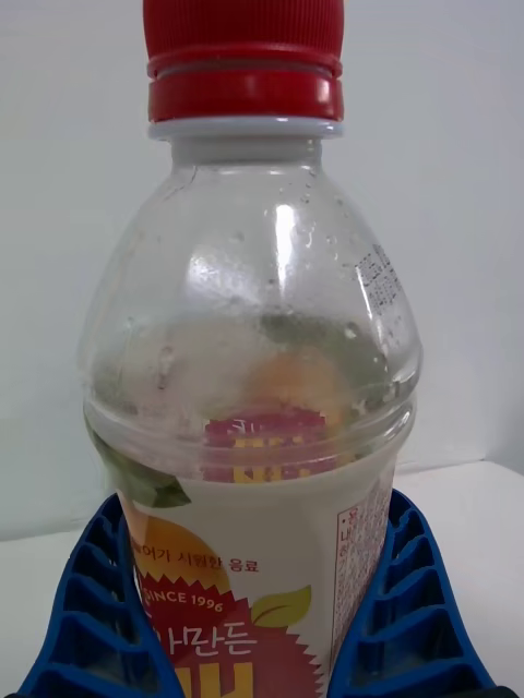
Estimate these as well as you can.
* **nearest to cam (pixel (369, 179)|pixel (99, 83)):** pixel (99, 83)
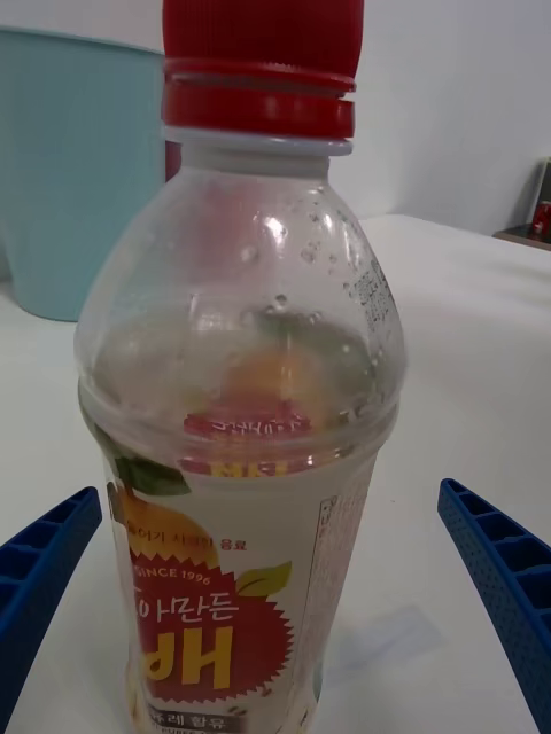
* **nearest to cam (pixel (284, 572)|pixel (255, 715)):** pixel (284, 572)
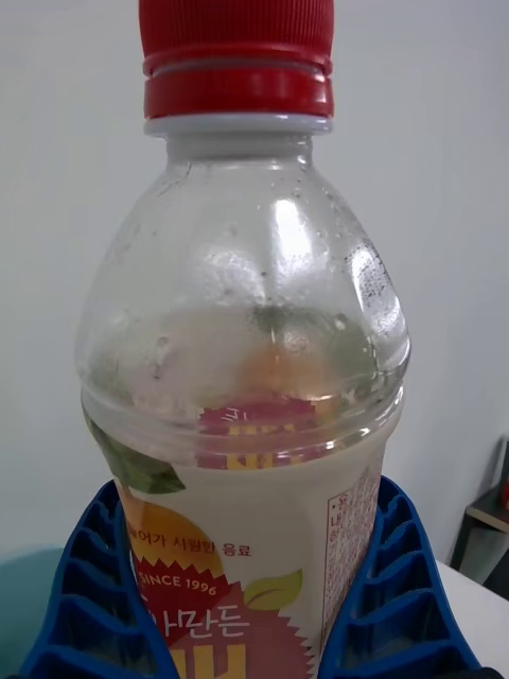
* **nearest to cam (pixel (442, 117)|pixel (45, 19)):** pixel (45, 19)
